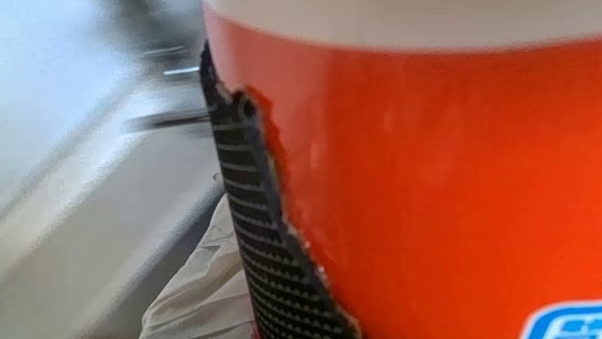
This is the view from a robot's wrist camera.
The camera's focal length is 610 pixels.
Distance from camera to the spot at pixel (x=56, y=288): does it exceed 200 millimetres?
yes
What depth would a depth sensor at the camera report for the spot at pixel (x=62, y=288)? Roughly is fine. Write numbers in words.
five hundred twenty-two millimetres
What's the length of the vector from the spot at pixel (x=62, y=288) to the spot at pixel (x=134, y=250)? Roughly is fine. Write numbers in words.
sixty-six millimetres
How much is the distance from the spot at pixel (x=128, y=324) to the spot at pixel (x=3, y=327)? Roughly is fine. Write numbers in words.
one hundred five millimetres
How much is the distance from the spot at pixel (x=210, y=173) to the spot at pixel (x=56, y=288)? Roughly is fine. Write numbers in words.
one hundred fifty-five millimetres
